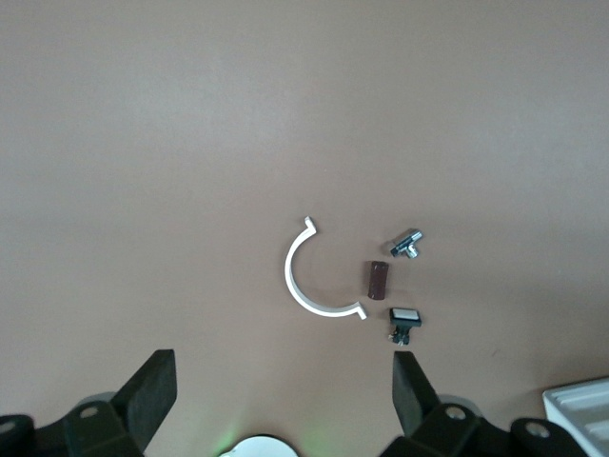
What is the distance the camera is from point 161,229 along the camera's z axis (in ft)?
2.13

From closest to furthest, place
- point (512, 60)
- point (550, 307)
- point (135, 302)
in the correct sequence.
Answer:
1. point (512, 60)
2. point (550, 307)
3. point (135, 302)

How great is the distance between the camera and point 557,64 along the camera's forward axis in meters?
0.55

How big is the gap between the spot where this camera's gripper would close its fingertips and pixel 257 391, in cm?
59.7

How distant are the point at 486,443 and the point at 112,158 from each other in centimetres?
68.1

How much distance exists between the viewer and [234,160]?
0.62m

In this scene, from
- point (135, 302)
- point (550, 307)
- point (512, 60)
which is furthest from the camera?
point (135, 302)

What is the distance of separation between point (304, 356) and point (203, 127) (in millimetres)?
442

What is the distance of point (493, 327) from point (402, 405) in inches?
23.56

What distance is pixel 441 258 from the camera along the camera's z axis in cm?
62.5

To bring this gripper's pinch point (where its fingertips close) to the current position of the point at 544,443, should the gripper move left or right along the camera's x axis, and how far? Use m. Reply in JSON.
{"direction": "right", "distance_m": 0.069}

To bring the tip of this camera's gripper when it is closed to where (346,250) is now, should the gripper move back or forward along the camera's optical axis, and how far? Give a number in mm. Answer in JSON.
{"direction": "forward", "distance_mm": 470}

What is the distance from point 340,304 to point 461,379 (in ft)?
0.86

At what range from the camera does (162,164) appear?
0.63 m

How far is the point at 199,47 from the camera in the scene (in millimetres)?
584

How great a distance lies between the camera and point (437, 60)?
56.3 cm

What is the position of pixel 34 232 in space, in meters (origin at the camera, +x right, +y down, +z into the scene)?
(-0.500, 0.000, 0.669)

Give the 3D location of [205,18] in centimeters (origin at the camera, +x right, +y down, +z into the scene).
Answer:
(-16.1, -33.6, 57.5)

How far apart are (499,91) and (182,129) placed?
1.670ft

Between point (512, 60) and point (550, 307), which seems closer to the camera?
point (512, 60)

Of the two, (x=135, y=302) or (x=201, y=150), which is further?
(x=135, y=302)

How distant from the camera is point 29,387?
738 mm

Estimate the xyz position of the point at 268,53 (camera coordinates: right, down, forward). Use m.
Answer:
(-0.061, -0.282, 0.579)

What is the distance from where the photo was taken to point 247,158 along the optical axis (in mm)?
614

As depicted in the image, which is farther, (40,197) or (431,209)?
(40,197)

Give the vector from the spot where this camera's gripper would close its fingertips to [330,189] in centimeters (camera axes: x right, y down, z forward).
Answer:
(4.9, -13.3, 45.1)

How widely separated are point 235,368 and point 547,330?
0.56 meters
